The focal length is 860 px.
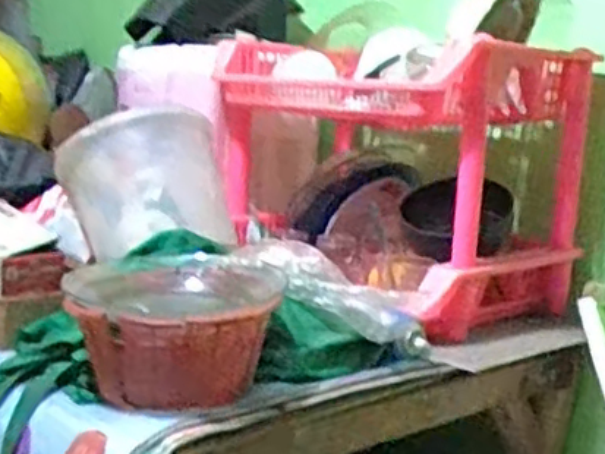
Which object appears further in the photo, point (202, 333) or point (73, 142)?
point (73, 142)

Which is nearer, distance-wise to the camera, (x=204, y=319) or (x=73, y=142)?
(x=204, y=319)

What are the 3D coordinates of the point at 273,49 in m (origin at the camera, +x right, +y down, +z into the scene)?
(-0.042, -0.252, 1.220)

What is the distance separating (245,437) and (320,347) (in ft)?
0.478

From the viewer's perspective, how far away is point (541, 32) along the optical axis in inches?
42.61

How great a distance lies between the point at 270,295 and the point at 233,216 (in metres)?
0.391

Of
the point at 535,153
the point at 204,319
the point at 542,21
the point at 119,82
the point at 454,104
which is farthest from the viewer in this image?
the point at 119,82

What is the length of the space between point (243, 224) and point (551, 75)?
45.8 cm

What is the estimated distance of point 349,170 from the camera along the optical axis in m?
1.253

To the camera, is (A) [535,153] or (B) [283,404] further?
(A) [535,153]

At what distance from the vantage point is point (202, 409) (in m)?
0.774

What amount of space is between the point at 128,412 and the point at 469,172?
0.459 meters

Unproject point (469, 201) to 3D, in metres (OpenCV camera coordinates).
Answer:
(0.191, -0.029, 0.980)

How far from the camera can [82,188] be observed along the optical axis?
1.045 m

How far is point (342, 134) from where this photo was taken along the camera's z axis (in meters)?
1.416

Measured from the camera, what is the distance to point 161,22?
1.249 m

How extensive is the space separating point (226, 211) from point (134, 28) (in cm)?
34.0

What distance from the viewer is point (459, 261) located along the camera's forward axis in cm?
98.8

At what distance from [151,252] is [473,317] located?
0.406 metres

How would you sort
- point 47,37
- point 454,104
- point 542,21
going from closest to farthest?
point 454,104 → point 542,21 → point 47,37

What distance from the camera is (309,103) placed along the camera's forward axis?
3.713 feet

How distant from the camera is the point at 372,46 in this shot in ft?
3.993

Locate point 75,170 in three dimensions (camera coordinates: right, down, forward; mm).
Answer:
(-274, -68, 1041)
